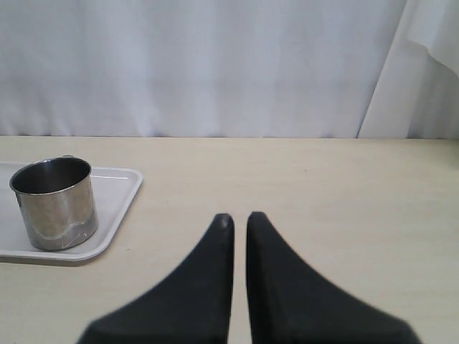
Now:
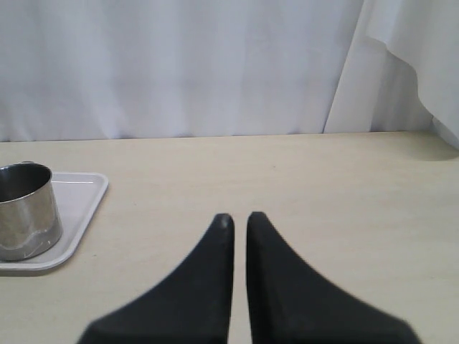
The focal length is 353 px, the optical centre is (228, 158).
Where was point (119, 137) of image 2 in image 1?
[153, 135]
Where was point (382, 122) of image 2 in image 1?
[421, 128]
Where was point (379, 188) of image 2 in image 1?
[415, 197]
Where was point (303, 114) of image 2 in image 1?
[337, 118]
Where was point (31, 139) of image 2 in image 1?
[71, 134]
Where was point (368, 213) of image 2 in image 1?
[404, 223]
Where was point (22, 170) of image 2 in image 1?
[63, 163]
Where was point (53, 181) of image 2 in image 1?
[92, 176]
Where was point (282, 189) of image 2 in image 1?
[313, 194]
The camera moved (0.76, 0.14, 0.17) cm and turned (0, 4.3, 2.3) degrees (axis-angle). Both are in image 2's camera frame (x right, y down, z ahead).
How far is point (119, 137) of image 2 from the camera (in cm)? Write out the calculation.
Same point in image 1: (153, 135)
Lens distortion: small
Corrected for the turn = (153, 135) rotated by (0, -4.3, -2.3) degrees = (124, 138)
Parallax in x = 124 - 119 = 5 px, too small to triangulate
Depth by eye ≈ 70.3 cm
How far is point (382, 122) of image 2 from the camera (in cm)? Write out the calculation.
Same point in image 1: (421, 128)
Lens distortion: small
Corrected for the turn = (421, 128) rotated by (0, -4.3, -2.3) degrees = (387, 122)
Parallax in x = 387 - 382 = 5 px, too small to triangulate
Depth by eye ≈ 77.0 cm
